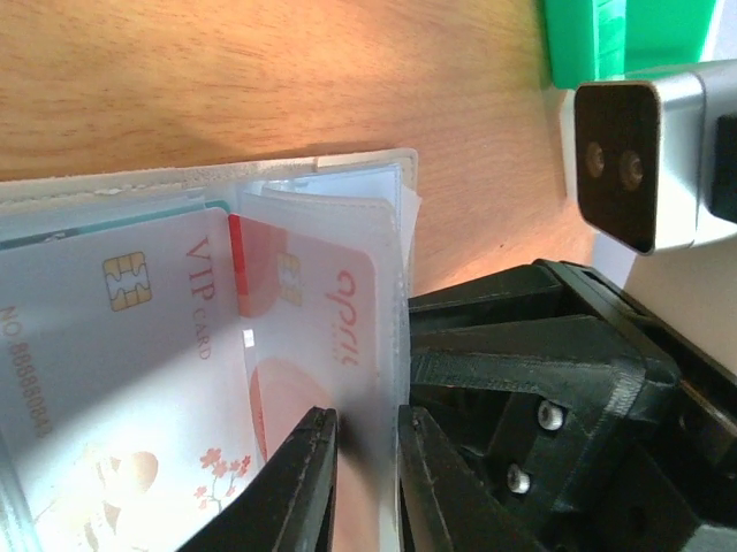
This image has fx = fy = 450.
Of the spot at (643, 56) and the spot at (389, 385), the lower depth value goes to the spot at (389, 385).
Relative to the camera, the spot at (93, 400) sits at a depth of 9 centimetres.
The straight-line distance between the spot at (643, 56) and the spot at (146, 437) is 35 centimetres.
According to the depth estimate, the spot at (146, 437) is 10 centimetres from the camera.
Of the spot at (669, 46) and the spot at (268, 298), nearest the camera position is the spot at (268, 298).
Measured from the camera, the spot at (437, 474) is 7 centimetres away.
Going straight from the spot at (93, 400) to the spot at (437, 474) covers 7 centimetres.
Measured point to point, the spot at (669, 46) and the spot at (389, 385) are 32 centimetres apart.
